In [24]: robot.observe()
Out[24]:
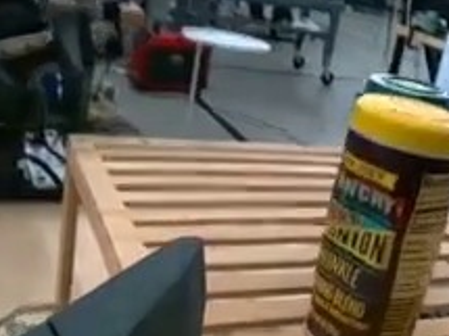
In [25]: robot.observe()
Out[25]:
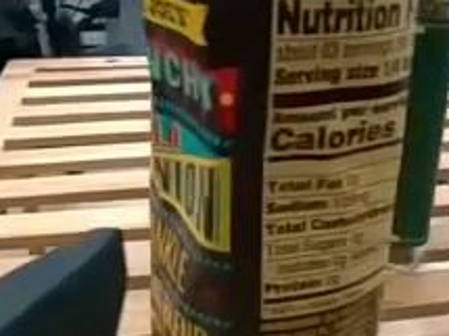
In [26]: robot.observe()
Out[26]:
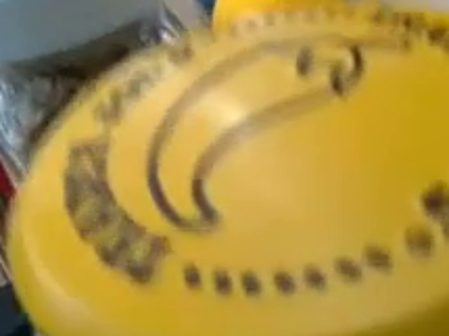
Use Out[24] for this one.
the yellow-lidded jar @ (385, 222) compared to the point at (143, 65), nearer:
the yellow-lidded jar @ (385, 222)
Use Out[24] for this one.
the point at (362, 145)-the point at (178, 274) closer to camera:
the point at (178, 274)
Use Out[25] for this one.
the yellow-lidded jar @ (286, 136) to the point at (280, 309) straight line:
3.1cm
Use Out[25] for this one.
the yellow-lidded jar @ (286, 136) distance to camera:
10.3cm
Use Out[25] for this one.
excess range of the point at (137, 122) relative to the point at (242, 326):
18.2cm
